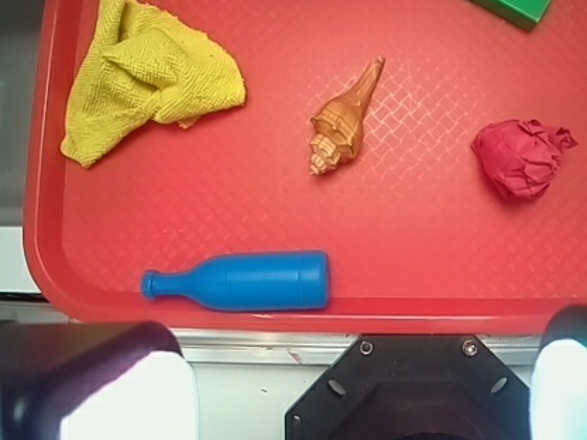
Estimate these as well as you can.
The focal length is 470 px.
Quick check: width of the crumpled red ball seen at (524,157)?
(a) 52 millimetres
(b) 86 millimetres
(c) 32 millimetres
a

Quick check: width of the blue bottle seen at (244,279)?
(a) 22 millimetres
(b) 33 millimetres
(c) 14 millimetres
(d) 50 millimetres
b

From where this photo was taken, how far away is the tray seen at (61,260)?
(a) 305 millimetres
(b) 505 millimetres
a

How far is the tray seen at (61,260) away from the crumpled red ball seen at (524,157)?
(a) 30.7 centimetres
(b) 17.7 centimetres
a

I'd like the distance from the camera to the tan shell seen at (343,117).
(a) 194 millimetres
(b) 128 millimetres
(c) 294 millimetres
c

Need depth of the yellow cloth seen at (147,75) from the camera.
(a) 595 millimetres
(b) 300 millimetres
b

